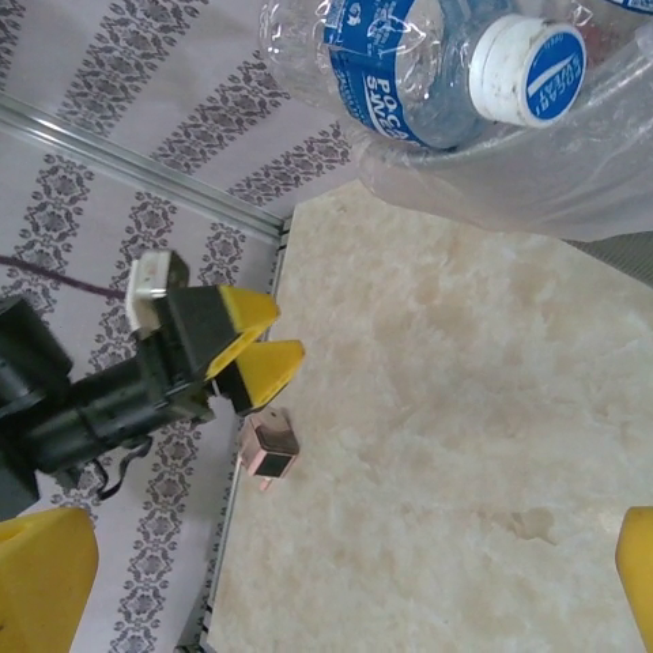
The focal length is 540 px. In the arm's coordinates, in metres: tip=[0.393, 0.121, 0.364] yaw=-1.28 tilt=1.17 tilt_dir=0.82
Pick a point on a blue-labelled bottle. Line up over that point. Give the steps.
Blue-labelled bottle: pixel (456, 61)
Where the gripper would land: right of the picture
Offset right in the picture ≈ 0.009 m (measured in the arm's xy plane; from this camera angle, the point appears left of the landing spot)
Offset up in the picture ≈ 0.146 m
Picture right, in the arm's axes = (cos(yaw), sin(yaw)) = (cos(-1.28), sin(-1.28)) = (0.287, -0.958)
Picture up, in the arm's axes = (-sin(yaw), cos(yaw)) = (0.958, 0.287)
Move = offset right × picture right + offset up × picture up = 0.009 × (0.287, -0.958) + 0.146 × (0.958, 0.287) = (0.142, 0.033) m
New position = tip + move = (0.393, 0.121) + (0.142, 0.033) = (0.535, 0.154) m
Distance to move = √(0.142² + 0.033²) = 0.146 m
Already lined up (within 0.02 m)? 0.146 ≥ 0.02, so no
